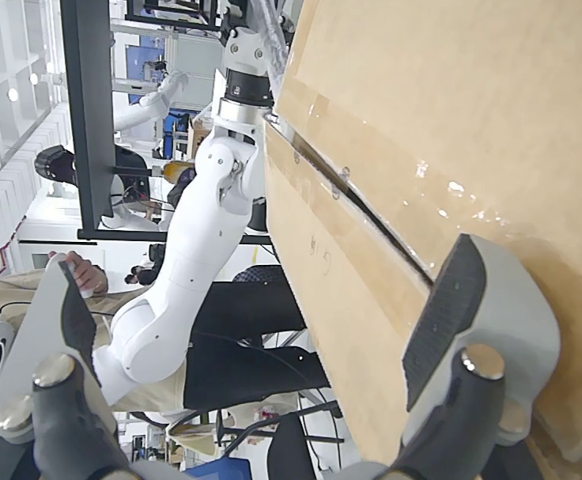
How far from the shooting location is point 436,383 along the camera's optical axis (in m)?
0.075

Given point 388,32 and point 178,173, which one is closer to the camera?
point 388,32

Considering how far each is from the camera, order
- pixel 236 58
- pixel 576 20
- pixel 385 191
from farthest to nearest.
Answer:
pixel 236 58 > pixel 385 191 > pixel 576 20

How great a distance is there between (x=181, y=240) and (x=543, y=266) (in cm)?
49.6

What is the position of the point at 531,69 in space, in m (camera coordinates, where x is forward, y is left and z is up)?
(0.099, -0.065, 0.045)

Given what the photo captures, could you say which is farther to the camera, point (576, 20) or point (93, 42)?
point (93, 42)

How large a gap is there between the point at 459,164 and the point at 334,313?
0.414 feet

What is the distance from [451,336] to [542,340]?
0.68 inches

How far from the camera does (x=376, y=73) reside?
174mm

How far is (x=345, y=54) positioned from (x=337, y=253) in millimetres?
110

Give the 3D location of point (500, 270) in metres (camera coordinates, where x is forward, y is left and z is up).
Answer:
(0.087, -0.048, -0.008)

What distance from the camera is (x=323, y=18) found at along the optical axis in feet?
0.802

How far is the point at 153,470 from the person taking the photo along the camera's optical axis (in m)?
0.062

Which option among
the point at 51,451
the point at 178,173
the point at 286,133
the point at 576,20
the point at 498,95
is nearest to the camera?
the point at 51,451

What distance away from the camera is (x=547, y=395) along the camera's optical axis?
0.284 ft

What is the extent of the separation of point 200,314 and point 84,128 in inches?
20.20

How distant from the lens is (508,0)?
0.347 ft

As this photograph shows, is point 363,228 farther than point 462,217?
Yes

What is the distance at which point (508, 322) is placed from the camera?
78 millimetres

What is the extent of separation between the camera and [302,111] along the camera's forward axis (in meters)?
0.265

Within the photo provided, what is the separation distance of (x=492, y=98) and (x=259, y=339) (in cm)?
100.2

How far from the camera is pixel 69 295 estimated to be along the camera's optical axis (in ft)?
0.318

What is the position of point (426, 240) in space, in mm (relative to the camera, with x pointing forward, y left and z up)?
(135, -48, -1)
